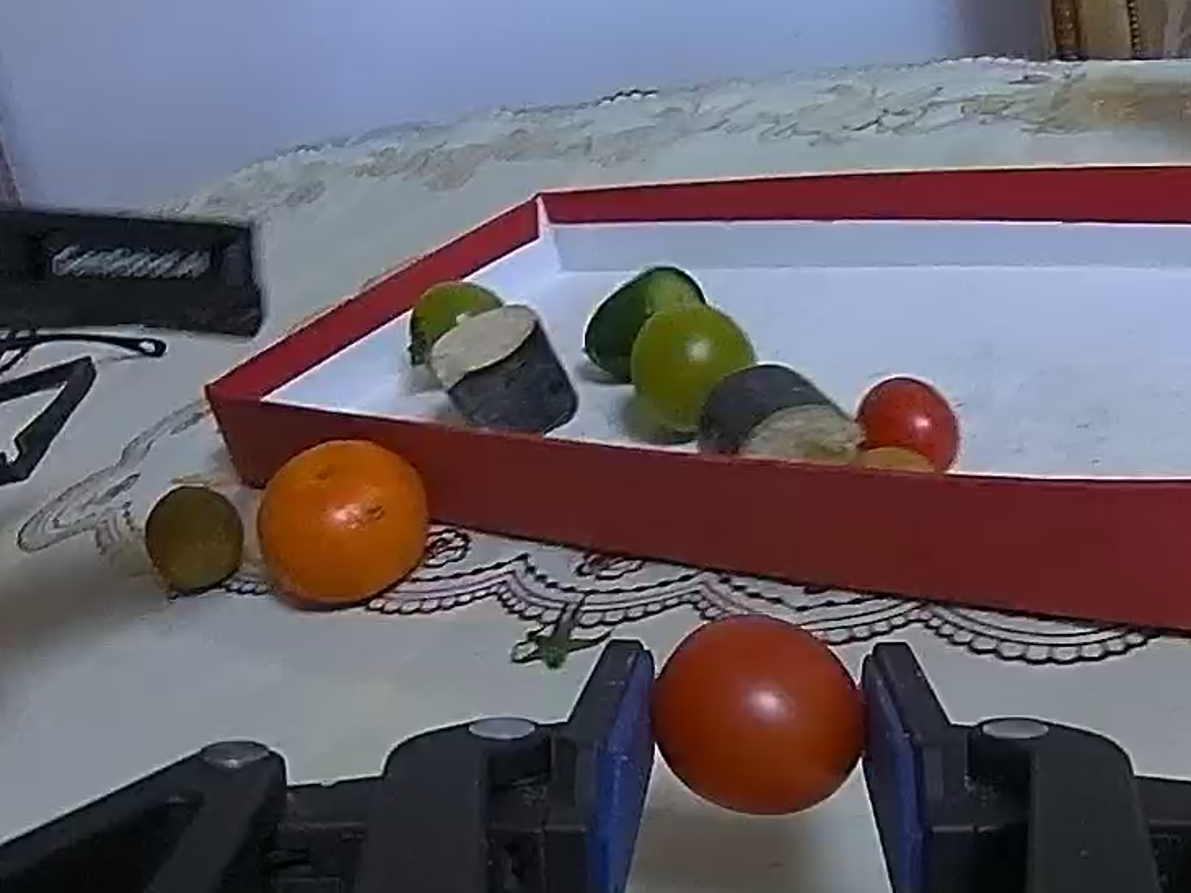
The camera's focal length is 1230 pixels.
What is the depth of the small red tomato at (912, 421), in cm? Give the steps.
Actual size ≈ 2.5 cm
Edges: (858, 407), (961, 434)
Size in pixels = sqrt((961 - 858)^2 + (434 - 407)^2) = 106 px
Distance = focal length * actual size / size in pixels = 1230 * 2.5 / 106 = 29.0 cm
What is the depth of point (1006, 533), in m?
0.23
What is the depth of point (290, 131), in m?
1.22
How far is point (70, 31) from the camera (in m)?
1.22
